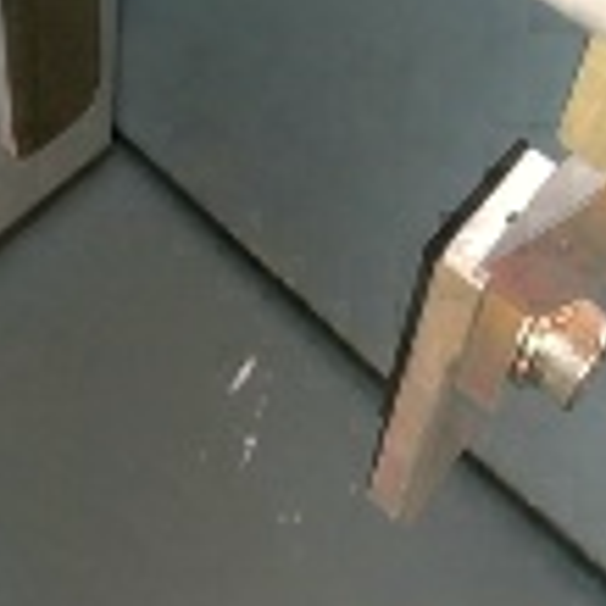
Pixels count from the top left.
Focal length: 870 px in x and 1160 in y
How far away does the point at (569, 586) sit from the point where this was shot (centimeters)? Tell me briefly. It's roughly 34.7 cm from the lens.
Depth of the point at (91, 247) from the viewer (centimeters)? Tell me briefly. 40.9 cm or so.
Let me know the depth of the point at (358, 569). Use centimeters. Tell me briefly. 33.6 cm or so.
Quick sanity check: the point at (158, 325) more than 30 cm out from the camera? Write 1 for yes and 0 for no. 1
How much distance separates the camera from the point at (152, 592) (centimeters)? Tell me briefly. Close to 31.7 cm.
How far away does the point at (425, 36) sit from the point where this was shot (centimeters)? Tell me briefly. It's 35.0 cm away.
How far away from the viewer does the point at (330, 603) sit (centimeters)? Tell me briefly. Looks like 32.7 cm.
